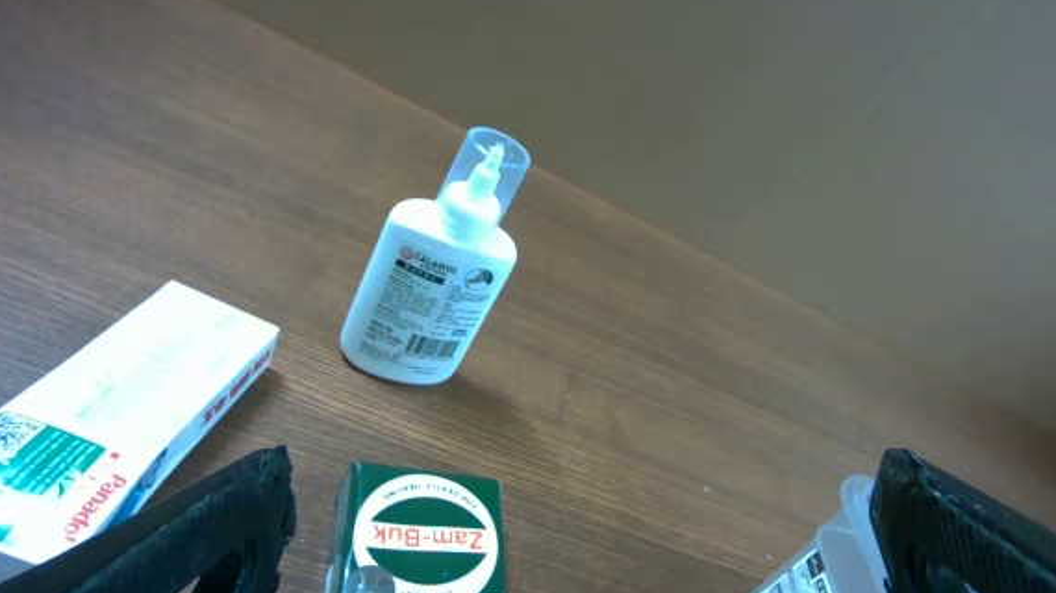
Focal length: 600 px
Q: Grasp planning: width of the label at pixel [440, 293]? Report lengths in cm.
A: 4.8
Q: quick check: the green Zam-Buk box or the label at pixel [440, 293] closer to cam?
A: green Zam-Buk box
